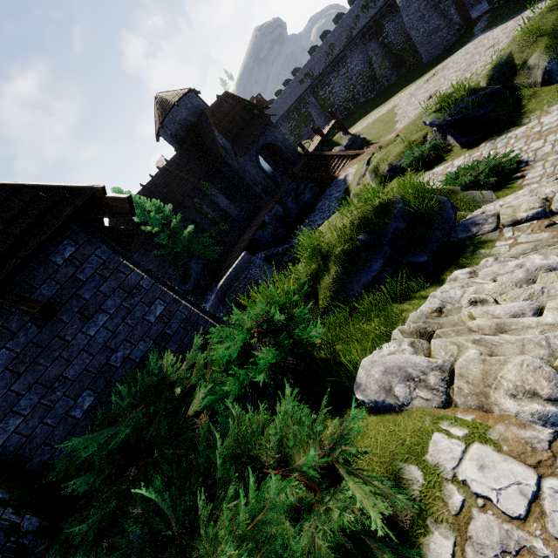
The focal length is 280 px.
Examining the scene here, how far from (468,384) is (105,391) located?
455 cm

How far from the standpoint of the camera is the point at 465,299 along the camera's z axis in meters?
3.38

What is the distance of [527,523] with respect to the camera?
1.36m

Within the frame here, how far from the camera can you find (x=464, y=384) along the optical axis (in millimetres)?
2090

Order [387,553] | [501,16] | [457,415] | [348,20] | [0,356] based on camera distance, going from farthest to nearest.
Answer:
1. [348,20]
2. [501,16]
3. [0,356]
4. [457,415]
5. [387,553]

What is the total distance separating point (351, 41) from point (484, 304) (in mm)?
48143

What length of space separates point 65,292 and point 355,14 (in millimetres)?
47648

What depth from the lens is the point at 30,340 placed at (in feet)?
12.2

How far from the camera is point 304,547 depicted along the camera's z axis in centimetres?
151

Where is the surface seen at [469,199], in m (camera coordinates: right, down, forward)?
(5.44, -2.28, 7.96)

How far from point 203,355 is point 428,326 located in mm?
2909

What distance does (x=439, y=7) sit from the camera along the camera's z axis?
29.2 metres

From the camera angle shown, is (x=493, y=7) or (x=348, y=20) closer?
(x=493, y=7)

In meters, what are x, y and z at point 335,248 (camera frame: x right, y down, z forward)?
(1.26, -0.69, 6.24)

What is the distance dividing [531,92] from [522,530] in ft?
46.9

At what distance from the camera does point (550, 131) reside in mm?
8344

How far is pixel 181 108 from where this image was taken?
86.7 feet

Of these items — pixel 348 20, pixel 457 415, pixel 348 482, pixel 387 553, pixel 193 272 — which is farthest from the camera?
pixel 348 20

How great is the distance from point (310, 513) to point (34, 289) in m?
4.27

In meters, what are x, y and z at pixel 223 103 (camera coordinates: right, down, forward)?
(-4.98, -15.80, 25.09)

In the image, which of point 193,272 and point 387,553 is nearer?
point 387,553

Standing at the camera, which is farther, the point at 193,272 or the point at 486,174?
the point at 193,272

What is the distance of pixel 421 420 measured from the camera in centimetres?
209
